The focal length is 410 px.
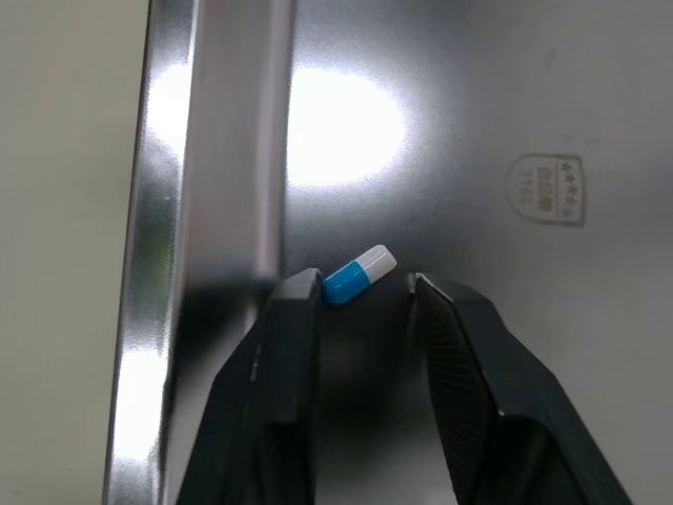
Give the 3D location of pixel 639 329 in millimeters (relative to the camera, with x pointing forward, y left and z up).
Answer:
(110, -81, -20)

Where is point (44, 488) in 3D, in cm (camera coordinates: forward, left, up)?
(9.6, 7.0, -5.5)

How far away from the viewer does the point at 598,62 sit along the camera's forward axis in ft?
0.39

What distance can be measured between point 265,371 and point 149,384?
0.02m

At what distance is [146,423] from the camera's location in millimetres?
69

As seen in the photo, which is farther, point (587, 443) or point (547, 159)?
point (547, 159)

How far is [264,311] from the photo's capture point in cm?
7.8

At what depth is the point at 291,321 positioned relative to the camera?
0.242 ft

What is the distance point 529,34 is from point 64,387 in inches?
6.12

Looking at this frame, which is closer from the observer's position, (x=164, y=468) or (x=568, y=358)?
(x=164, y=468)

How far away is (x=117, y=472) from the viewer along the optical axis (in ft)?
0.22

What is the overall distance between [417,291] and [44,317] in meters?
0.09

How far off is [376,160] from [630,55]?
0.275 feet

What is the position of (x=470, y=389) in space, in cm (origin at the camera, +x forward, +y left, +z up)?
(6.5, -2.1, -2.1)

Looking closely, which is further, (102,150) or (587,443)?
(102,150)

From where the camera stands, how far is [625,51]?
119mm

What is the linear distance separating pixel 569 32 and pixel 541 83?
0.02 m

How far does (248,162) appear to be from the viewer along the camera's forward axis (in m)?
0.10

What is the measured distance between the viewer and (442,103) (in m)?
0.11

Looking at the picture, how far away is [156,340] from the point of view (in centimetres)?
7.1

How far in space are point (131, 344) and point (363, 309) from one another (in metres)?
0.05
